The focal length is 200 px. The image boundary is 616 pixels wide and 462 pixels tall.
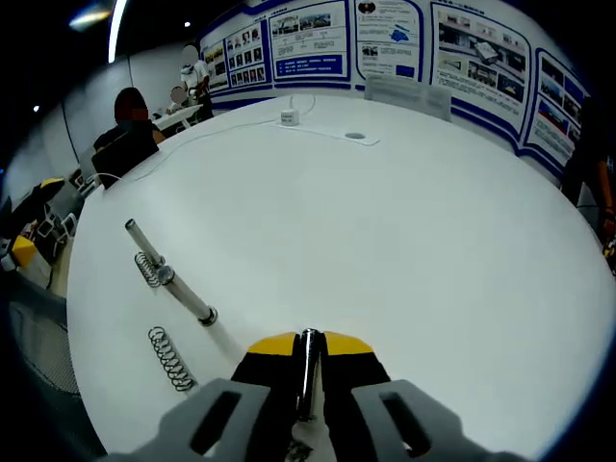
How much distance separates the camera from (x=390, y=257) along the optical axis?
0.533 feet

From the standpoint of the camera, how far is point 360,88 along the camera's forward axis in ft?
5.390

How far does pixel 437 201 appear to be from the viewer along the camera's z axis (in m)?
0.214

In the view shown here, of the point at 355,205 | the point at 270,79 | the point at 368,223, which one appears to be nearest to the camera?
the point at 368,223

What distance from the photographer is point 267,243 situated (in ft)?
0.588

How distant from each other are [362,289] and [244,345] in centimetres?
9.3

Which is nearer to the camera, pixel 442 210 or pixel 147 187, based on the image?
pixel 442 210

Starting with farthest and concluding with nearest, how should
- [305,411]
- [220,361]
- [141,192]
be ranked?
1. [141,192]
2. [220,361]
3. [305,411]

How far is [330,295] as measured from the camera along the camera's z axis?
0.467ft

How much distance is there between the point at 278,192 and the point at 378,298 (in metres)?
0.162

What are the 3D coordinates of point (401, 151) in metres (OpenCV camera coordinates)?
(0.163, -0.157, 0.315)

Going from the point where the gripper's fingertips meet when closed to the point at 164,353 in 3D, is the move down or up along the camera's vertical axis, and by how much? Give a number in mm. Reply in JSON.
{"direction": "down", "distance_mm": 26}

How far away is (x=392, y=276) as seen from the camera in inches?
5.87

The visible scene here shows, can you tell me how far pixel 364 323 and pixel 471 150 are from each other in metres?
0.536

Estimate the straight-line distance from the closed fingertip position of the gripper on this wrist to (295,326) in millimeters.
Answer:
15

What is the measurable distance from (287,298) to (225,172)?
233 millimetres

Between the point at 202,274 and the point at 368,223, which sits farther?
the point at 368,223

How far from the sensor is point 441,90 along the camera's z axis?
0.605m

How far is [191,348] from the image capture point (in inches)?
4.42

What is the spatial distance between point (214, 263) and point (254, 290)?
5.0cm

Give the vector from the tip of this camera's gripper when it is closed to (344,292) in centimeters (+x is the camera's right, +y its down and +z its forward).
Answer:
(2.0, -2.3, 1.8)

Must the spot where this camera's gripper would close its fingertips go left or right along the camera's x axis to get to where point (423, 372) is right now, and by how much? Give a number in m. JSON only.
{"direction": "right", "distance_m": 0.070}

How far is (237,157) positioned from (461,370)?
40.7 centimetres

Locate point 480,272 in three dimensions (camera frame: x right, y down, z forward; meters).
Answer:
(0.161, 0.032, 0.141)

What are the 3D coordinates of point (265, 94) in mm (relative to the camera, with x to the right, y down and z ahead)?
(-693, -2158, 2426)

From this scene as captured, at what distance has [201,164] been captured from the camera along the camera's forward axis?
0.324m

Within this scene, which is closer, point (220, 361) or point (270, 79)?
point (220, 361)
